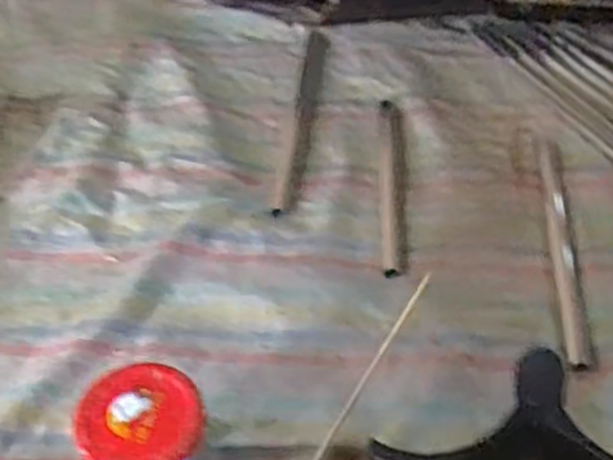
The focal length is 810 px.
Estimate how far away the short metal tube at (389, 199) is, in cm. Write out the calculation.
Opposite edges: (390, 100), (391, 277)
Physical size ≈ 13.4 cm
Size in the image = √((391 - 390)² + (277 - 100)²) = 177 px
Distance = focal length × physical size / size in the image = 810 × 13.4 / 177 = 61.3 cm
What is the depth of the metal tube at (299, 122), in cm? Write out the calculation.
Opposite edges: (320, 30), (280, 215)
Physical size ≈ 15.5 cm
Size in the image = √((320 - 280)² + (215 - 30)²) = 189 px
Distance = focal length × physical size / size in the image = 810 × 15.5 / 189 = 66.4 cm
